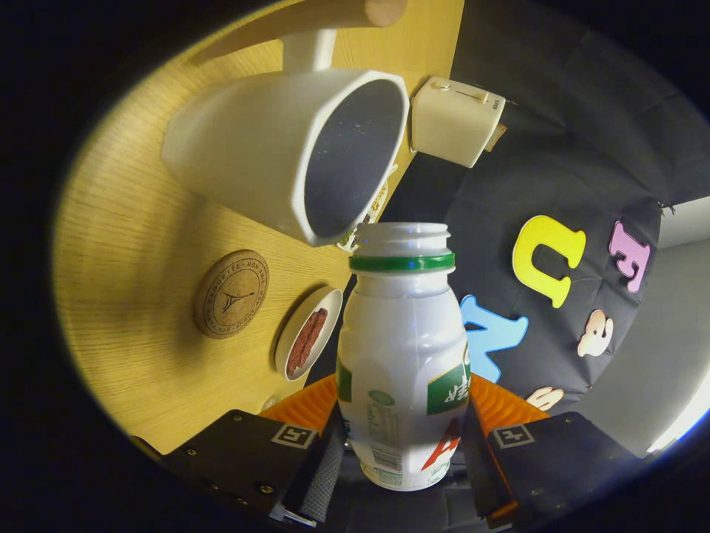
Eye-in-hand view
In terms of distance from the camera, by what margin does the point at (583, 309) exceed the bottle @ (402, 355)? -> about 18.5 in
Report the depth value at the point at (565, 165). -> about 21.2 in
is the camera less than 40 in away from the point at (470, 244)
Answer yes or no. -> yes
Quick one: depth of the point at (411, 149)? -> about 19.5 in
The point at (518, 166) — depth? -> about 23.4 in
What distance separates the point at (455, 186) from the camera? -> about 25.7 in
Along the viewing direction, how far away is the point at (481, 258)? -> about 25.3 in
